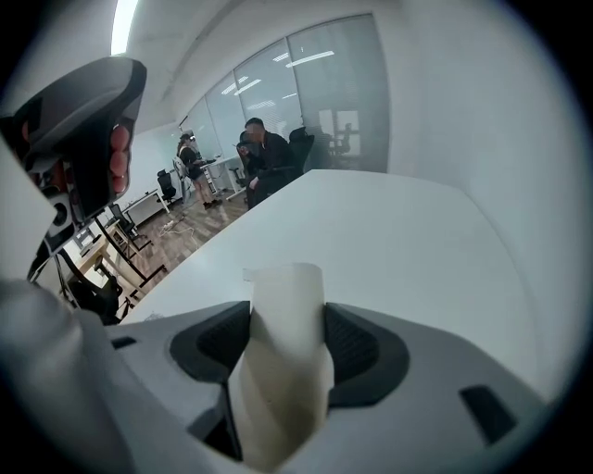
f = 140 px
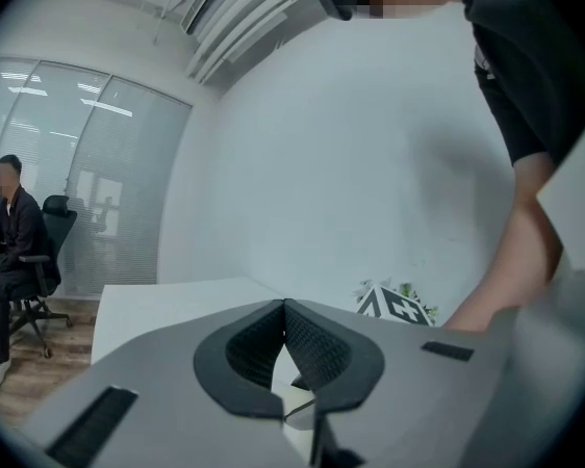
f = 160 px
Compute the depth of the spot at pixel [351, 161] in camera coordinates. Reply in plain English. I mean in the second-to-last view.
The camera sees the spot at pixel [351, 161] at a depth of 1562 millimetres.
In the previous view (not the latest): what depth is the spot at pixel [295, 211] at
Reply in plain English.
In camera coordinates, the spot at pixel [295, 211] has a depth of 320 millimetres.
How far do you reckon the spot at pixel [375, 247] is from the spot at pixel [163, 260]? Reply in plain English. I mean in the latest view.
The real-world distance between the spot at pixel [375, 247] and the spot at pixel [163, 260] is approximately 1928 millimetres.
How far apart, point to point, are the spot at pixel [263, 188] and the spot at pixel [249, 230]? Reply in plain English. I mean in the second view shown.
A straight line from the spot at pixel [263, 188] to the spot at pixel [249, 230] would be 233 millimetres long.
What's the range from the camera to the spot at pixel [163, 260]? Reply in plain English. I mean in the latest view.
The spot at pixel [163, 260] sits 1409 millimetres from the camera.
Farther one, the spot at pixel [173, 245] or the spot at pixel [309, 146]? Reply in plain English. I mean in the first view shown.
Of the spot at pixel [173, 245] and the spot at pixel [309, 146], the one farther from the camera is the spot at pixel [173, 245].
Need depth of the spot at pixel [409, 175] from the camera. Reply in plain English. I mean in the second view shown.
The z-distance from the camera to the spot at pixel [409, 175] is 380 millimetres.
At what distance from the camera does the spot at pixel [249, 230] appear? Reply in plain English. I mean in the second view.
The distance between the camera and the spot at pixel [249, 230] comes out to 817 millimetres.
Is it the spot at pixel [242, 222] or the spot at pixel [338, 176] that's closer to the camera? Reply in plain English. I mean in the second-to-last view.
For the spot at pixel [242, 222] versus the spot at pixel [338, 176], closer to the camera is the spot at pixel [242, 222].
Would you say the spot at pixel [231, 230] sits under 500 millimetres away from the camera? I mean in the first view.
Yes
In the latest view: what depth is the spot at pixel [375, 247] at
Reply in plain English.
The camera is separated from the spot at pixel [375, 247] by 435 millimetres.
